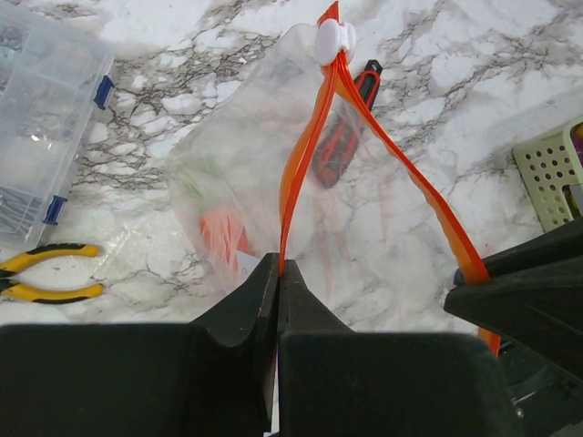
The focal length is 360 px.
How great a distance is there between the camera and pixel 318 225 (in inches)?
15.82

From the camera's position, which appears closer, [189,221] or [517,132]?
[189,221]

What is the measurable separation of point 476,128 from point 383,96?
0.13m

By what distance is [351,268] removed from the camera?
408 mm

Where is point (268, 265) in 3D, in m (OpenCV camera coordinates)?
(-0.009, 0.015, 0.128)

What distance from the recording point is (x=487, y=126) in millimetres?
457

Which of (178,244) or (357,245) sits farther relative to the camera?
(357,245)

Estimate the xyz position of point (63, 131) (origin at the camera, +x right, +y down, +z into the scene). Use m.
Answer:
(-0.207, -0.082, 0.317)

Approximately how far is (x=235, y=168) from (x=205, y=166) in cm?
3.2

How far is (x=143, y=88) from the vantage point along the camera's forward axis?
369 millimetres

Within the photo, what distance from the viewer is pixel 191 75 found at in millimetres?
381

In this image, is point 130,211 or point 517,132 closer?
point 130,211

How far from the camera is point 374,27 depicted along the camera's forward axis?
16.93 inches

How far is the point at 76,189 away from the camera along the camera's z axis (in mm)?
351

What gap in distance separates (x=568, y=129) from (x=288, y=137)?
0.30 m

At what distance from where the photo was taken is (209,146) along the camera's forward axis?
0.38m

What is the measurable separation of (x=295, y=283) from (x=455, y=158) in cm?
40.4

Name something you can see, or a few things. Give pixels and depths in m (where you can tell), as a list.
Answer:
- zipper [300,173]
- zip-top bag [228,155]: 0.382 m
